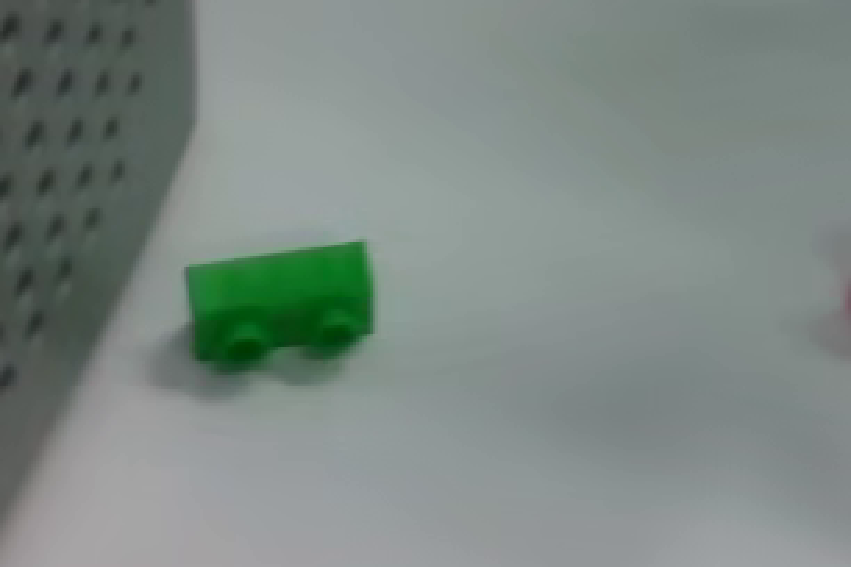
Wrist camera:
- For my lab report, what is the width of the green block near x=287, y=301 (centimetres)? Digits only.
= 1.6
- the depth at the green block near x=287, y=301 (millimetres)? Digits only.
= 286
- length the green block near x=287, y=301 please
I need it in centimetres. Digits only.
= 3.0
